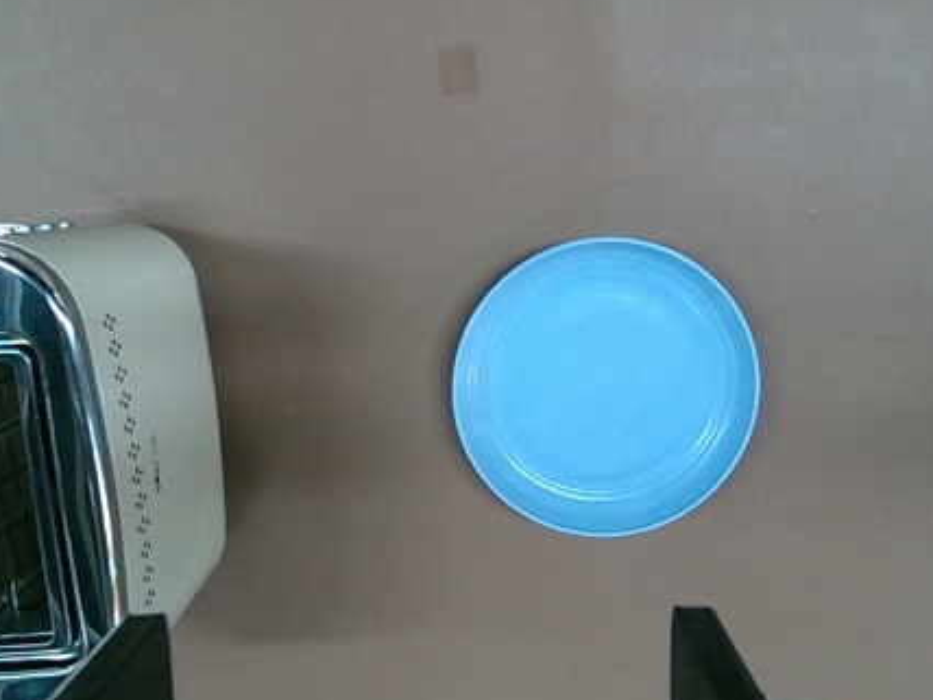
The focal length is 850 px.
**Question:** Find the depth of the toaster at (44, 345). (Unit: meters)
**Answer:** About 0.380 meters

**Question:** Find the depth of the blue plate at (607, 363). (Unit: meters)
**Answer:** About 0.561 meters

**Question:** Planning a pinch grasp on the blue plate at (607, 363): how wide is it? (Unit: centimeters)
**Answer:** About 19.9 centimeters

